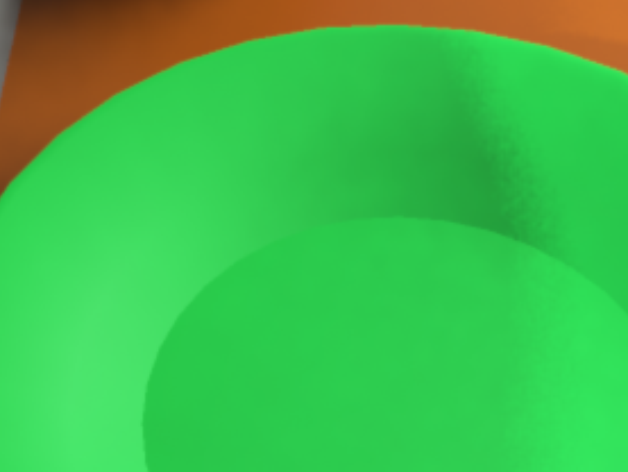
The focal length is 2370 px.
Question: What depth does the camera see the plate at (x=425, y=418) at (cm)?
Answer: It's 55.6 centimeters away.

Question: Please compute the straight-line distance between the surface at (x=266, y=146) and the plate at (x=425, y=418). Use cm.
Answer: Roughly 8.4 centimeters in a straight line.

Question: camera to the surface at (x=98, y=69) distance pls
Use cm.
Answer: About 62.5 centimeters from the camera.

Question: I need to know if the surface at (x=538, y=171) is closer than 43 centimeters to the camera. Answer yes or no.
Answer: no

Question: How far is the surface at (x=332, y=359) from me, looking through this camera (cm)?
Answer: Maybe 56.5 centimeters.

Question: Let me check the distance from the surface at (x=425, y=368) to the surface at (x=565, y=146). Use cm.
Answer: That's roughly 7.3 centimeters.

